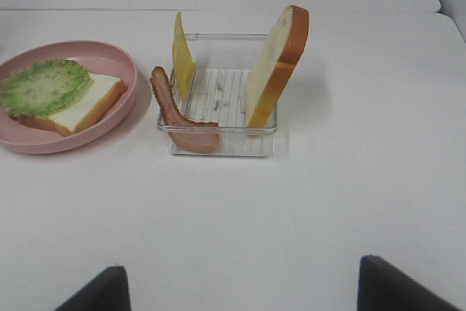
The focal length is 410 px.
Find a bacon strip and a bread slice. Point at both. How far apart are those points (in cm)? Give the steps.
Bacon strip: pixel (200, 143), depth ≈ 46.6 cm
Bread slice: pixel (85, 113), depth ≈ 49.8 cm
Gap in the image plane ≈ 14.7 cm
Depth gap = 49.8 - 46.6 = 3.2 cm
Distance = √(gap in the image plane² + depth gap²) = √(14.7² + 3.2²) = 15.0 cm
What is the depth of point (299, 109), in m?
0.527
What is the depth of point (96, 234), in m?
0.417
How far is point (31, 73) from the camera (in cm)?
55.1
